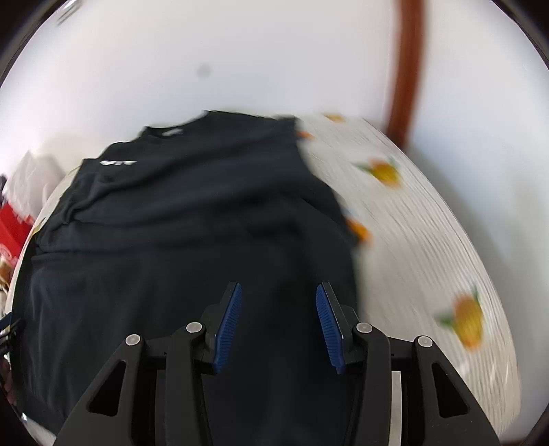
The spot at (162,84) is how far from the camera? Reply in plain English. -> That's 331 millimetres.
Along the viewing direction, how far away is the spot at (308,172)? Reply in plain English. -> I'd say 265 millimetres.
Which is farther from the spot the photo was taken from, the spot at (109,192) or the spot at (277,245)? Reply in plain English. -> I'd go with the spot at (109,192).
Tell me the distance from the camera to the spot at (142,86). Reply in plain English. -> Around 318 millimetres.
Distance of the spot at (448,326) from the lens? Reply in plain English. -> The spot at (448,326) sits about 144 millimetres away.
